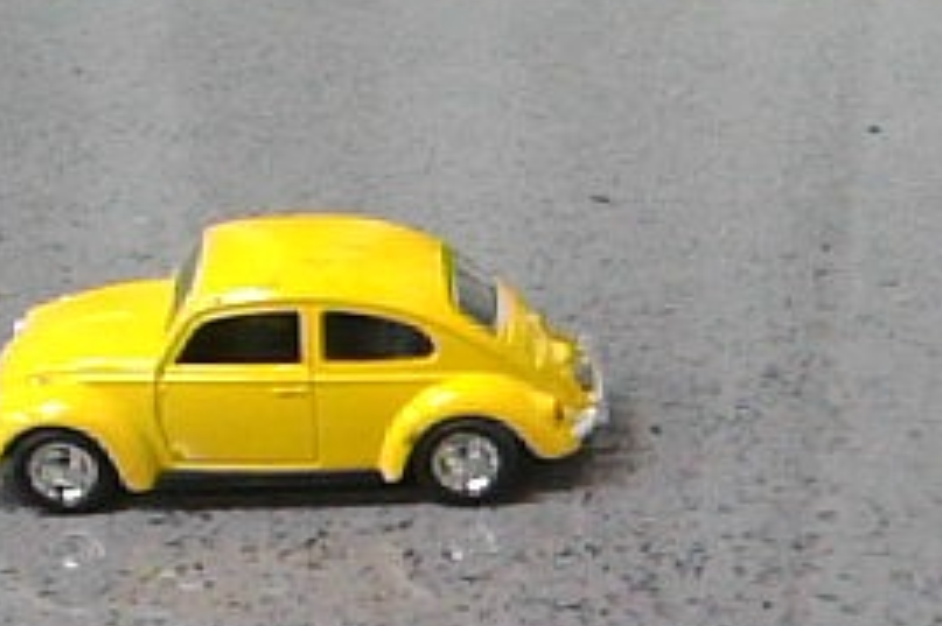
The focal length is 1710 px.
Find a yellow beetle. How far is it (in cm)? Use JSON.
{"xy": [309, 344], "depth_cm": 28.1}
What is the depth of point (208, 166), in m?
0.442
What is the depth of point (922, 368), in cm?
33.5
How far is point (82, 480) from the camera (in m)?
0.290
